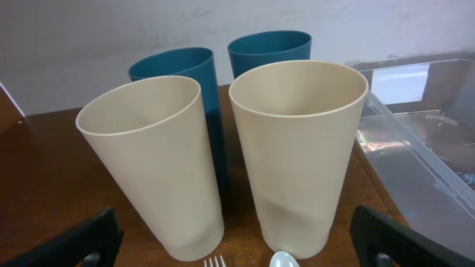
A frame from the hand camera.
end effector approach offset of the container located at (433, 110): 11.4 inches
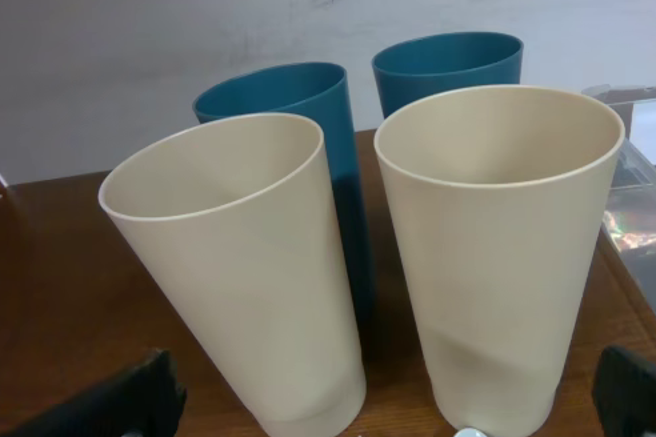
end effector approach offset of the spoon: 3.0 inches
